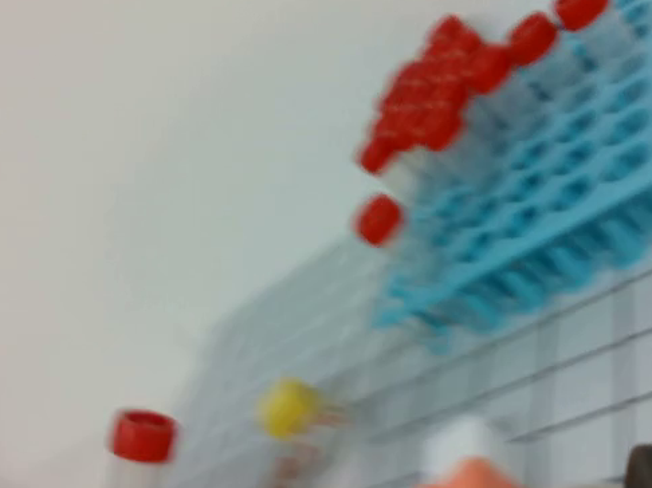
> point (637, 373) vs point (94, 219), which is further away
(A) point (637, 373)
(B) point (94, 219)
B
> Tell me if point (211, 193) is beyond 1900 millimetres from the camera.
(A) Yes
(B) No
B
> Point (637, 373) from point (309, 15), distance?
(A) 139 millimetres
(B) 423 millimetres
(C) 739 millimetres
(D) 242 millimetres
B
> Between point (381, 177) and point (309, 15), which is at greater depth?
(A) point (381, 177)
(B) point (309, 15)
B
